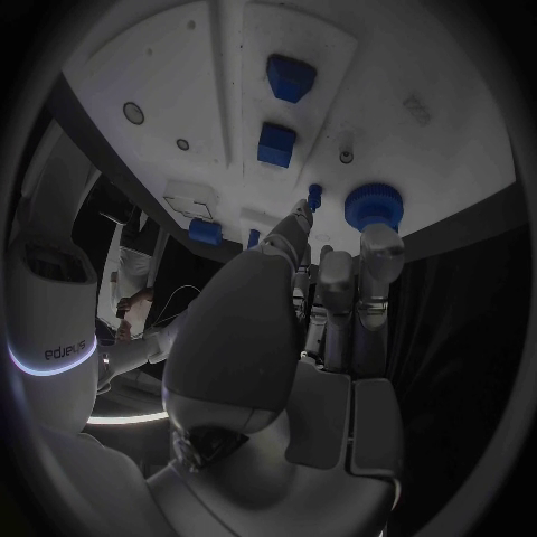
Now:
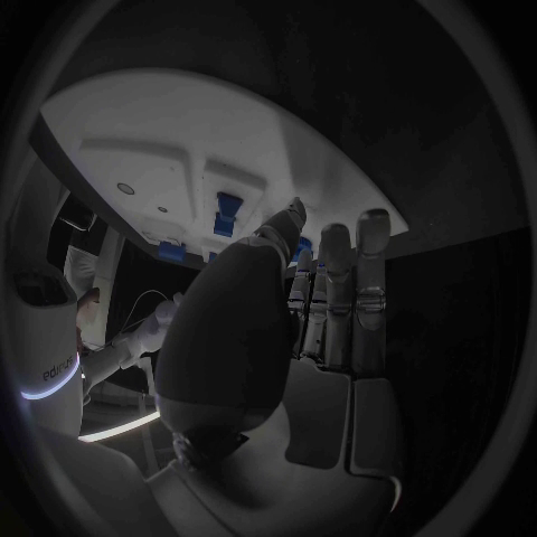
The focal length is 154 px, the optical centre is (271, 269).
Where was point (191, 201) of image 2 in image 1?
[224, 115]
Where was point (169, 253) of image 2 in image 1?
[201, 234]
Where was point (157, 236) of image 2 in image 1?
[182, 204]
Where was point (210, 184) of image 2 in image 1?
[259, 39]
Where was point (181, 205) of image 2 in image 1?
[208, 123]
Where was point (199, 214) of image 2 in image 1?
[237, 152]
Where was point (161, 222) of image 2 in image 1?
[188, 183]
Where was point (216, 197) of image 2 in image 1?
[267, 78]
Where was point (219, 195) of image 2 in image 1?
[275, 63]
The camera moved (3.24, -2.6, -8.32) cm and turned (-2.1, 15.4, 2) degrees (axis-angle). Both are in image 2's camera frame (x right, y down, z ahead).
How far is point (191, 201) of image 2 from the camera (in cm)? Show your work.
In image 1: (224, 115)
Lens distortion: too large to triangulate
Depth ≈ 15.1 cm
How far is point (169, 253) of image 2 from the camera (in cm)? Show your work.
In image 1: (201, 234)
Lens distortion: too large to triangulate
Depth ≈ 30.2 cm
